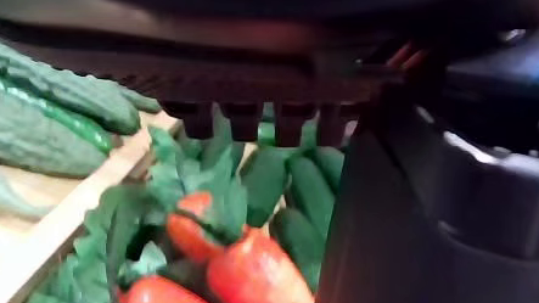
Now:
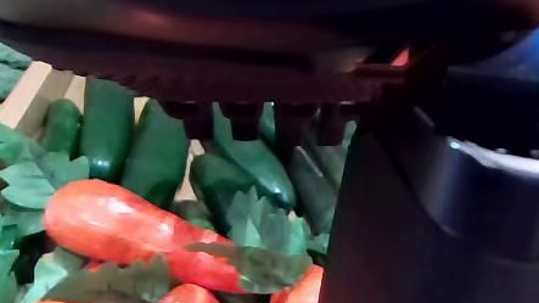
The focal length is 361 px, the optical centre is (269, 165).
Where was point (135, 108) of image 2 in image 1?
[243, 153]
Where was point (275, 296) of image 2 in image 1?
out of view
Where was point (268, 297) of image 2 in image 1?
out of view
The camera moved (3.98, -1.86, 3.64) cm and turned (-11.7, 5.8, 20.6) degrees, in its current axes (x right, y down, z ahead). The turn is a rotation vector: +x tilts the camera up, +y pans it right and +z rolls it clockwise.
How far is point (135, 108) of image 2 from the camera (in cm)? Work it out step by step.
Match in image 1: (243, 153)
Lens distortion: small
With the camera's turn undone = (243, 153) rotated by (11.7, -5.8, -20.6) degrees = (189, 96)
Disparity in x = 189 - 135 = 54 px
Pixels from centre = 189 - 269 = -80 px
Depth = (focal length · move right - pixels from centre · move ahead) / disparity = (361 · 3.98 - (-80) · 3.64) / 54 = (1436.78 - (-291.2)) / 54 = 1727.98 / 54 = 32.0 cm
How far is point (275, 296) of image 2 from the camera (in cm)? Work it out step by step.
Match in image 1: out of view, so can't triangulate
Depth ≈ 19.7 cm
